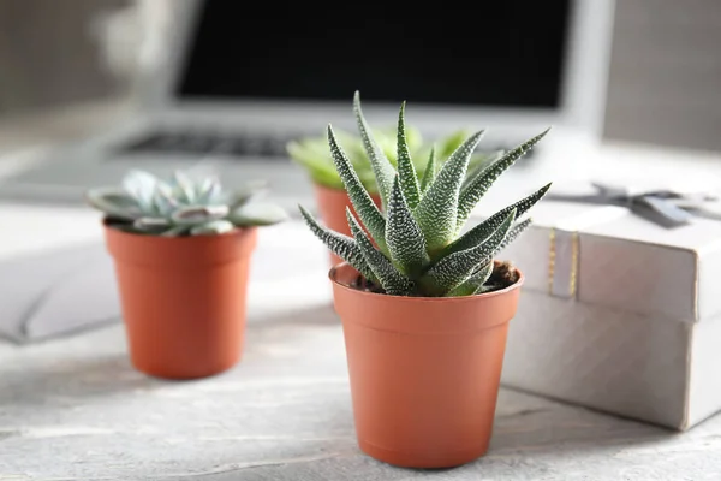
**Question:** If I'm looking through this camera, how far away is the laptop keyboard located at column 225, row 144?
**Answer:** 35.1 in

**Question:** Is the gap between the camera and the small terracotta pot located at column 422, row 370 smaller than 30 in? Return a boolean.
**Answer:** true

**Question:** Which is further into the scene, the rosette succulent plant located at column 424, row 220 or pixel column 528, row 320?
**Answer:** pixel column 528, row 320

